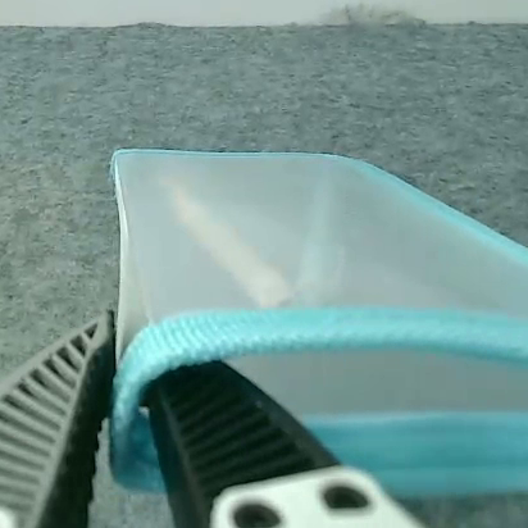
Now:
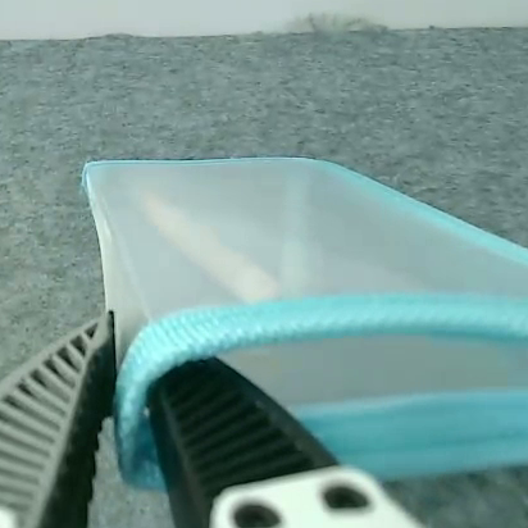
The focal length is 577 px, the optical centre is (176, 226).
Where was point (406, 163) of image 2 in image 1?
[443, 160]
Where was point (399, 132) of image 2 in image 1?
[436, 129]
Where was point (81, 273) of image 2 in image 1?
[110, 261]
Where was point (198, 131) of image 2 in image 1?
[229, 122]
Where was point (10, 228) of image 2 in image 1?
[40, 214]
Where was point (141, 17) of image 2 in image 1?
[174, 6]
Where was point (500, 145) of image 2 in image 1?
out of view
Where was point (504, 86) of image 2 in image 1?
out of view
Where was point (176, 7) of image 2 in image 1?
out of view
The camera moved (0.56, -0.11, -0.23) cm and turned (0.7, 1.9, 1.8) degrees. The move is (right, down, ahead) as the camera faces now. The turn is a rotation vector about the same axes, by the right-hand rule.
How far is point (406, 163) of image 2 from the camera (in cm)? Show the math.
In image 1: (443, 160)
Lens distortion: small
With the camera's turn undone = (443, 160) rotated by (-0.7, -1.9, -1.8) degrees = (418, 160)
Disparity in x = 418 − 406 = 12 px
Pixels from centre = 418 − 176 = 242 px
Depth = (focal length × move right − pixels from centre × move ahead) ÷ disparity = (577 × 0.56 − 242 × (-0.23)) ÷ 12 = (323.12 − (-55.66)) ÷ 12 = 378.78 ÷ 12 = 31.6 cm
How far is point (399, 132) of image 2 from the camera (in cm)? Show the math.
In image 1: (436, 129)
Lens distortion: small
With the camera's turn undone = (436, 129) rotated by (-0.7, -1.9, -1.8) degrees = (410, 130)
Disparity in x = 410 − 399 = 11 px
Pixels from centre = 410 − 176 = 234 px
Depth = (focal length × move right − pixels from centre × move ahead) ÷ disparity = (577 × 0.56 − 234 × (-0.23)) ÷ 11 = (323.12 − (-53.82)) ÷ 11 = 376.94 ÷ 11 = 34.3 cm
